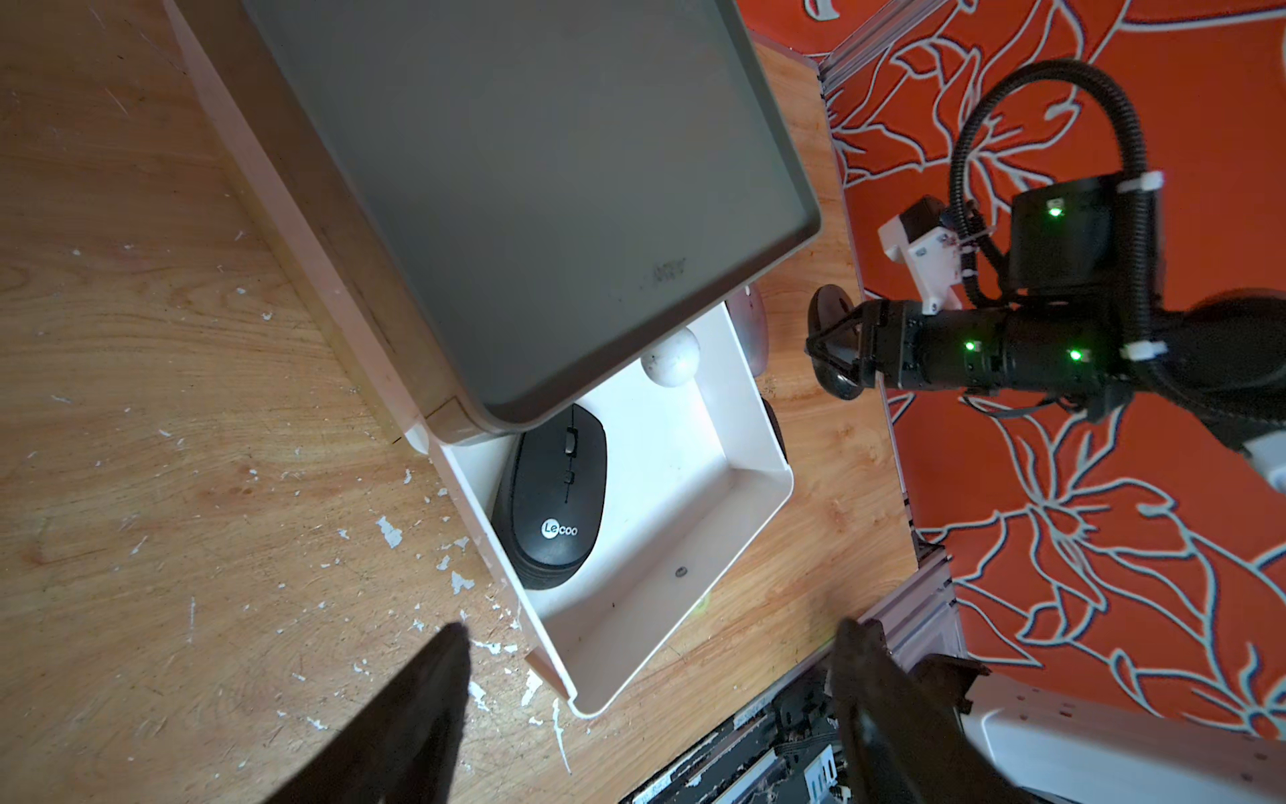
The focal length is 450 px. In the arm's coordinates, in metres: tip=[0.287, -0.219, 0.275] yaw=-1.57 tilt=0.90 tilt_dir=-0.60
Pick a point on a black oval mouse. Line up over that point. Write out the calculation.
Black oval mouse: at (546, 514)
Going straight down, the gripper lands at: (423, 550)
Gap right in the picture ≈ 0.039 m
Gap up in the picture ≈ 0.022 m
Picture right, in the arm's axes = (cos(yaw), sin(yaw)) = (cos(-1.57), sin(-1.57)) = (0.001, -1.000)
Picture up, in the arm's axes = (-sin(yaw), cos(yaw)) = (1.000, 0.001)
Move = gap right * picture right + gap up * picture up = 0.039 * (0.001, -1.000) + 0.022 * (1.000, 0.001) = (0.022, -0.039) m
New position = tip + move = (0.287, -0.219) + (0.022, -0.039) = (0.309, -0.258) m
Distance to move = sqrt(0.022^2 + (-0.039)^2) = 0.045 m
Lined up before moving (within 0.02 m)? 0.045 >= 0.02, so no
